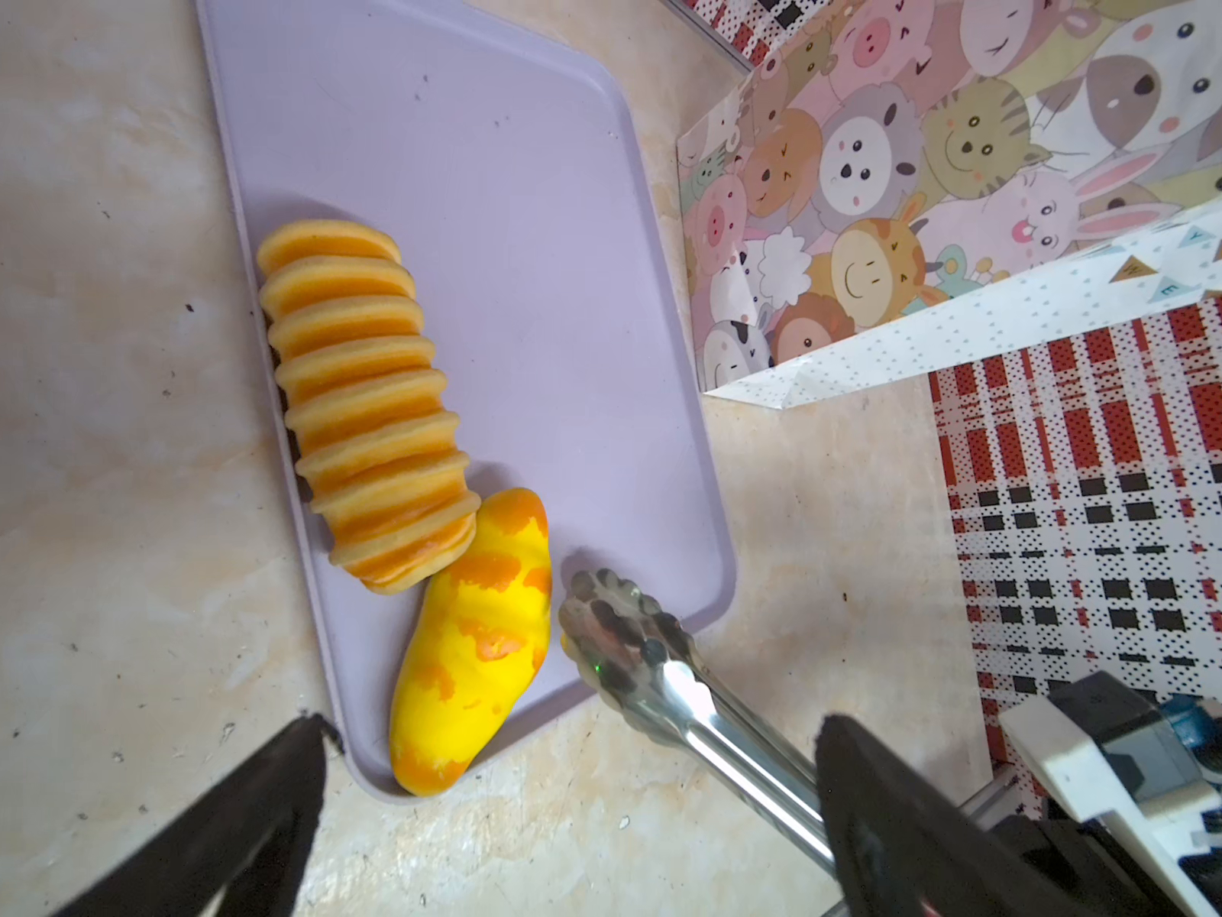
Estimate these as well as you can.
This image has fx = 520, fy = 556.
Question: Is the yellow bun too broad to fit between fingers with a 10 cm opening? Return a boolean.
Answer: False

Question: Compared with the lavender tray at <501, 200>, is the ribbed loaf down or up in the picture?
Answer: Down

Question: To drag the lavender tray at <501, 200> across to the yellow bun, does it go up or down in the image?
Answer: Down

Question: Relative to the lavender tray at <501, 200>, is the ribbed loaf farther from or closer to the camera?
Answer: Closer

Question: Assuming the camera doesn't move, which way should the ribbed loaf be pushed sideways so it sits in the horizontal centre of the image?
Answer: Right

